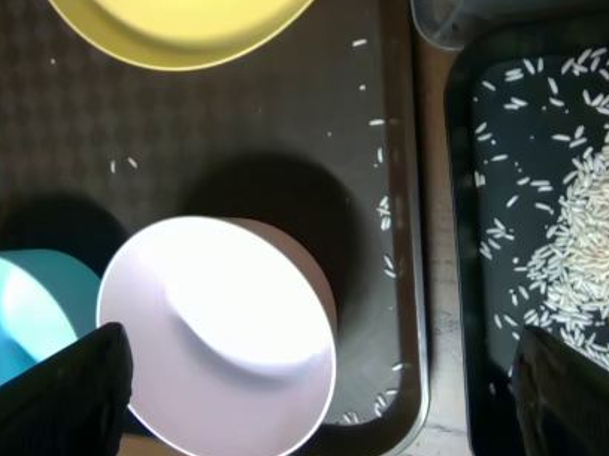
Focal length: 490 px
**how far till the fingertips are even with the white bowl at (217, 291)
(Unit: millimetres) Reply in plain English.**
The approach depth from the fingertips to the white bowl at (217, 291) is about 143 millimetres.

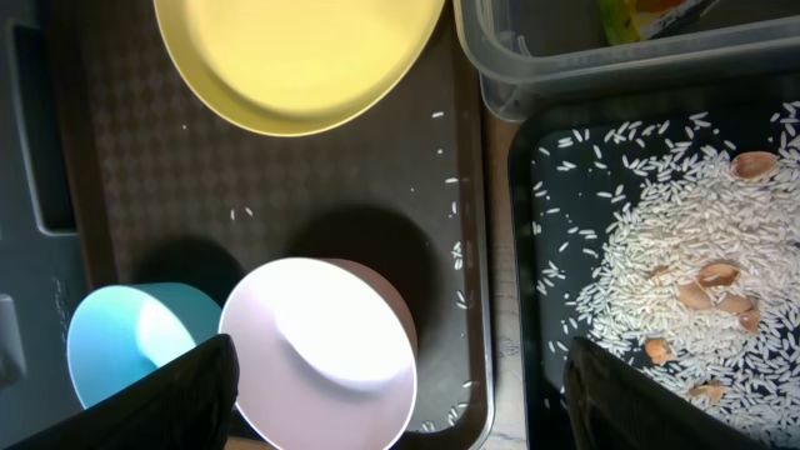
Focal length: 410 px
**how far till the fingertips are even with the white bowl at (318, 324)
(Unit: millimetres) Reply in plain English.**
The approach depth from the fingertips to the white bowl at (318, 324) is about 140 millimetres.

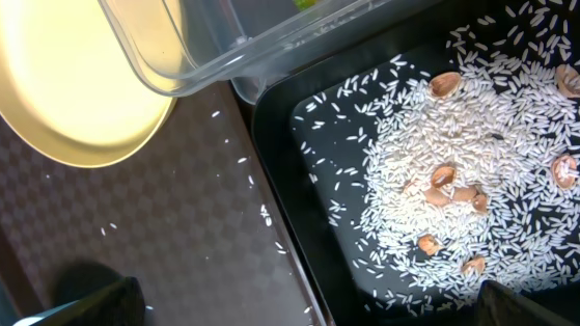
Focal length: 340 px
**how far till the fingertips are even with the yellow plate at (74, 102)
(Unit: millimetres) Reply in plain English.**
The approach depth from the fingertips to the yellow plate at (74, 102) is about 192 millimetres.

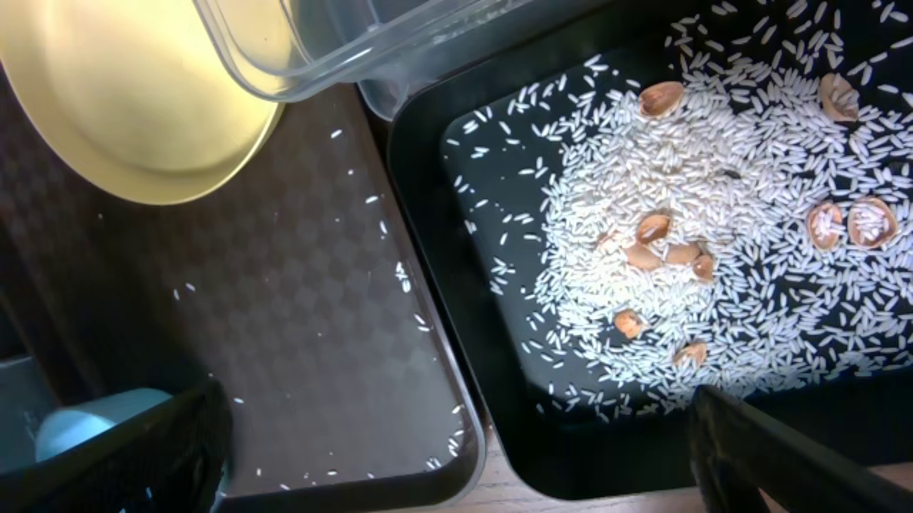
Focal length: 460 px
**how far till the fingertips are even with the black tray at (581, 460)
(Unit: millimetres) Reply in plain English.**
The approach depth from the fingertips to the black tray at (581, 460) is about 88 millimetres.

